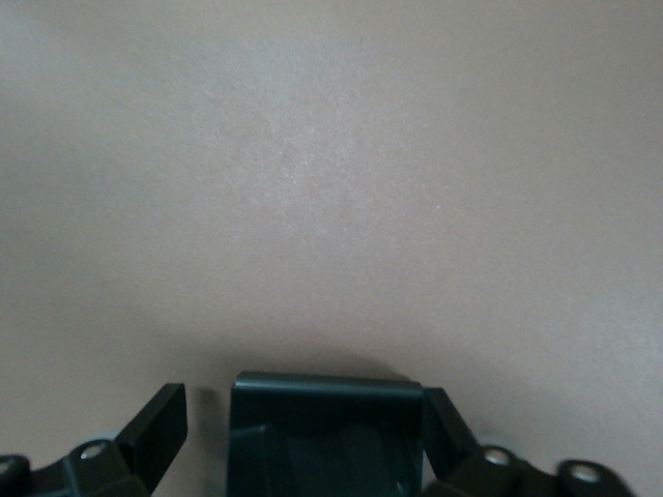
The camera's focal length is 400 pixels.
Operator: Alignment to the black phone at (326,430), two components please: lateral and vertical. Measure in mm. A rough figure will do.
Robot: right: 8 mm and down: 2 mm
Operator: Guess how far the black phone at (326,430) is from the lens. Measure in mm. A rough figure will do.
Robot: 143 mm
